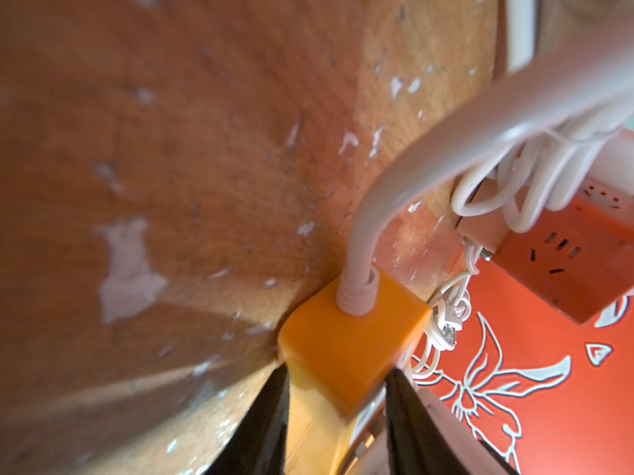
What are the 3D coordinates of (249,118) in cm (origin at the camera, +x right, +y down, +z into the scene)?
(-1.0, -1.8, 4.2)

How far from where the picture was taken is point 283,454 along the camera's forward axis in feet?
0.30

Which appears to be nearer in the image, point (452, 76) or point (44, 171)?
point (44, 171)

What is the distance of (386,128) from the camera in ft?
0.22

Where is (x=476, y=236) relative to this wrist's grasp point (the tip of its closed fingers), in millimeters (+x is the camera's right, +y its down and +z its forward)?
(115, -49, 97)

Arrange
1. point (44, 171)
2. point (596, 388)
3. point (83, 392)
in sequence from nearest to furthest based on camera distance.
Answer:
point (44, 171)
point (83, 392)
point (596, 388)

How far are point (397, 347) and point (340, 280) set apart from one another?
0.083ft

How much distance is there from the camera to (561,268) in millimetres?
151

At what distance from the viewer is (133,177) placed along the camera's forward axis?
37mm

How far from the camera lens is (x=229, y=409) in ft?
0.33

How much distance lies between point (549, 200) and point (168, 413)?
0.619 feet

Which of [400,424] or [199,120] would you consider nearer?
[199,120]

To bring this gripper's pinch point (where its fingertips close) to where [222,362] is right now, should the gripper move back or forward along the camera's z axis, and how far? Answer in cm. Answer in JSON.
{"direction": "back", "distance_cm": 1.8}

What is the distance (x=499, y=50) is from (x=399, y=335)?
93 millimetres

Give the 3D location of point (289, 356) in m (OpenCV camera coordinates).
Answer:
(-0.008, 0.034, 0.083)

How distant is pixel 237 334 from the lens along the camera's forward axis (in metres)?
0.07

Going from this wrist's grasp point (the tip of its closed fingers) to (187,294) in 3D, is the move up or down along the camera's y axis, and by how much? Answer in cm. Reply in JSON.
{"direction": "up", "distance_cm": 3.7}

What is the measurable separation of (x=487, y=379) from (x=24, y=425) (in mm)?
710

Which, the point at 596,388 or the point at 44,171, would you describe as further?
the point at 596,388

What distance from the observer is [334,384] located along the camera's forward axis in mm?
75

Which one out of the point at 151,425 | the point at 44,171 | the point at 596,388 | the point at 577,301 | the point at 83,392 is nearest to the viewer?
the point at 44,171

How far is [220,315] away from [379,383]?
0.05m

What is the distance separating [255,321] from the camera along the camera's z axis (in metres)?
0.08

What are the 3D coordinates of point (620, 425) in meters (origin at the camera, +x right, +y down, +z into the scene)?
(0.532, 0.310, 0.442)

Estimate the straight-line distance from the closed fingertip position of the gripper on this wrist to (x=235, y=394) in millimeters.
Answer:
35

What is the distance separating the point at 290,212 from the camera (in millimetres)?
60

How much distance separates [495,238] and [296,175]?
0.609ft
